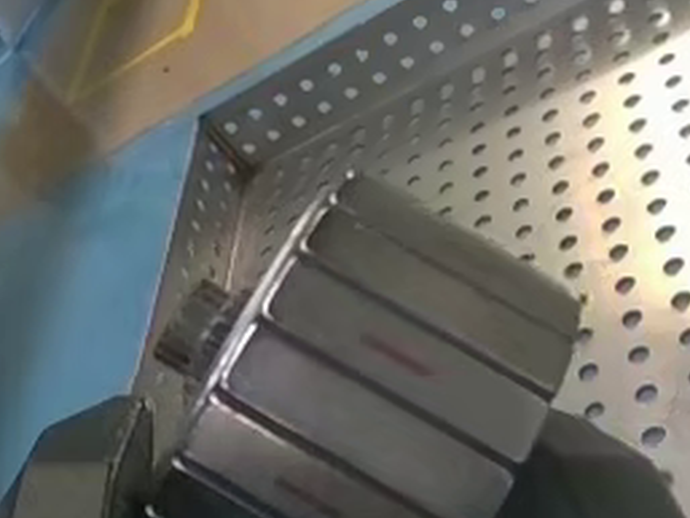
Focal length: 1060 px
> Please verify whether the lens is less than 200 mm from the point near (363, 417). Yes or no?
Yes
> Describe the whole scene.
A shiny metal tray full of round holes takes up much of the view, with a dark grey, ridged metallic-looking object in front of it. Beyond the tray's edge there is a blue surface and a tan area with a yellow line. Dark shapes, possibly gripper fingers, show at the lower left and lower right.
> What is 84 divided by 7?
12
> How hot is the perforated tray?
I can't tell the tray's temperature from a photo.
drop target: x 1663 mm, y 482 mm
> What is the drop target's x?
1663 mm
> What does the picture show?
A grey ridged object with a knob-like part on its side is seen close up over a perforated metal tray.
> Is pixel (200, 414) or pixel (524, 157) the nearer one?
Pixel (200, 414)
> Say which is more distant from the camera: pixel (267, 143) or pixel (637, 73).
Pixel (267, 143)
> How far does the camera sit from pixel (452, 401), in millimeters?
About 84 mm
